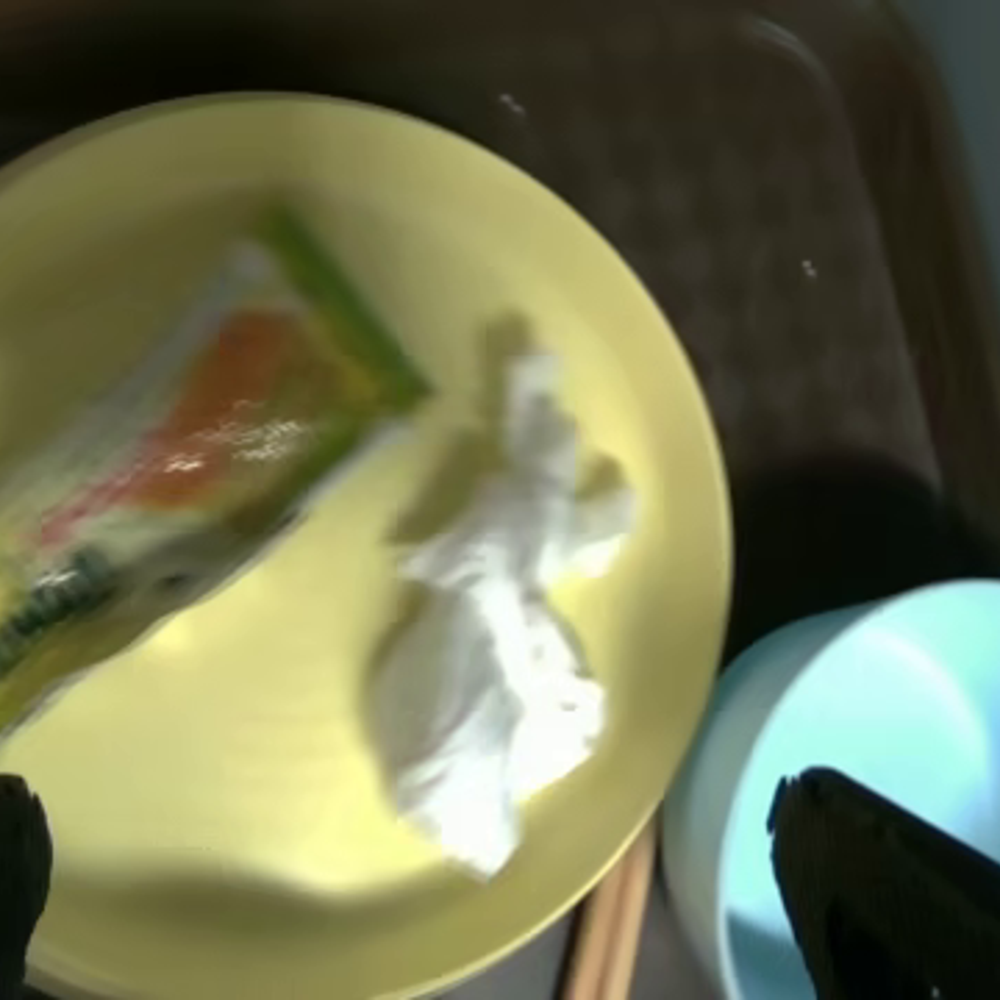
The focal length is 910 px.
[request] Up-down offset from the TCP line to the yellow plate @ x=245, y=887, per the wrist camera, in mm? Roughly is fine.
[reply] down: 85
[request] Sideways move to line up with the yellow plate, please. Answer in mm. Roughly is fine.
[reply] left: 33
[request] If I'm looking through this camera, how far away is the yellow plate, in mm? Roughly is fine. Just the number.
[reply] 191
